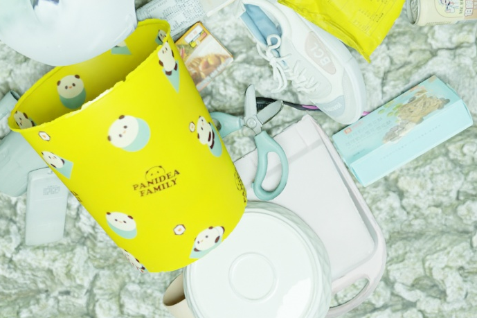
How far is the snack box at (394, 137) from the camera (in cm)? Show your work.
Endpoints: (345, 164), (458, 96)
Real size ≈ 18.3 cm
Size in the image = √((458 − 345)² + (164 − 96)²) = 132 px
Focal length ≈ 640 px
Depth = focal length × real size ÷ size in the image = 640 × 18.3 ÷ 132 = 88.7 cm
